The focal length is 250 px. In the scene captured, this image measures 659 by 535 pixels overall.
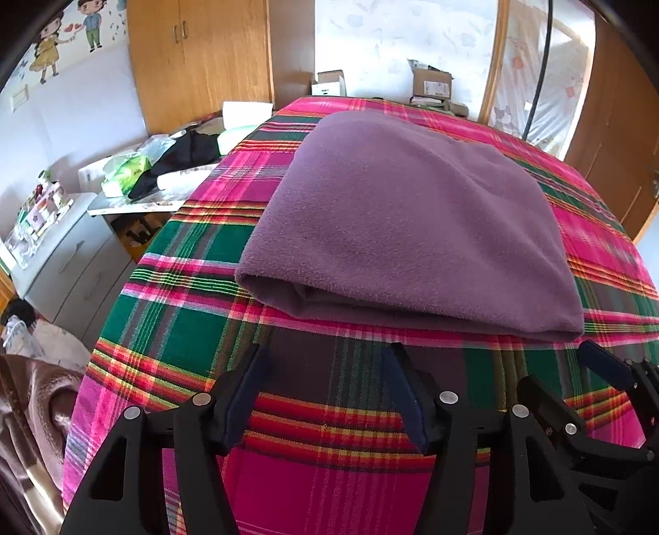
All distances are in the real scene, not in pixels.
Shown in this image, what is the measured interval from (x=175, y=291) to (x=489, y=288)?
0.618 ft

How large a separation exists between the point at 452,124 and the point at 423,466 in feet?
1.718

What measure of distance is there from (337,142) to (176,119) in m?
1.275

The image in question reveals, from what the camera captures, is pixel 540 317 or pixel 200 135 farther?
pixel 200 135

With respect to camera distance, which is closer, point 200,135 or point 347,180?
point 347,180

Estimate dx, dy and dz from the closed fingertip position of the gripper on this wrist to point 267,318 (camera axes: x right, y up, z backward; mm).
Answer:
(-34, 15, -8)

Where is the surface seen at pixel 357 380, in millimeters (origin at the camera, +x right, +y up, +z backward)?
(14, -48, -118)

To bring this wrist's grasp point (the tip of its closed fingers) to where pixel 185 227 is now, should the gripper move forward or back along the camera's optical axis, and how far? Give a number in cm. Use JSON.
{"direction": "forward", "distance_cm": 5.4}

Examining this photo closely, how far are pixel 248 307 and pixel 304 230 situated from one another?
0.060 m

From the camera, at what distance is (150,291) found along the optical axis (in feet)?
0.483

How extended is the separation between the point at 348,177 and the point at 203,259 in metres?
0.113

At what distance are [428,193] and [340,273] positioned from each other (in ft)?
0.247

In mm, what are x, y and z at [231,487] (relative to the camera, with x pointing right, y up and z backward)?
(-45, -96, -83)

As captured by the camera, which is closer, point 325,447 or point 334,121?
point 325,447

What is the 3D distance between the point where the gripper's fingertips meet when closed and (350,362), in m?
0.014

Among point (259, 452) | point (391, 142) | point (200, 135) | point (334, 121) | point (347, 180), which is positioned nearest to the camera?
point (259, 452)

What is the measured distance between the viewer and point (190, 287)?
0.150 m

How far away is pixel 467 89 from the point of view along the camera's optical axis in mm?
916

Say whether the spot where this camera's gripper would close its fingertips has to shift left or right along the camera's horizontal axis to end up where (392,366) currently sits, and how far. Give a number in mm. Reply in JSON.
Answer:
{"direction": "right", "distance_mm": 28}

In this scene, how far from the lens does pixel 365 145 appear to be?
0.149 meters

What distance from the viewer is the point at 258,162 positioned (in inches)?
9.72

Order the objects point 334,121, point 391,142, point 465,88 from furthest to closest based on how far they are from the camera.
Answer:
1. point 465,88
2. point 334,121
3. point 391,142

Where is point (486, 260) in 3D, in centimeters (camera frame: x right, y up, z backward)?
(8.5, 1.2, -11.7)

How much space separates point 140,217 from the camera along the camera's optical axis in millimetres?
847

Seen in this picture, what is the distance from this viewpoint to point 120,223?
2.488ft

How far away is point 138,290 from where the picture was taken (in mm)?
147

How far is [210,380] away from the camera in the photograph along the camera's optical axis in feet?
0.378
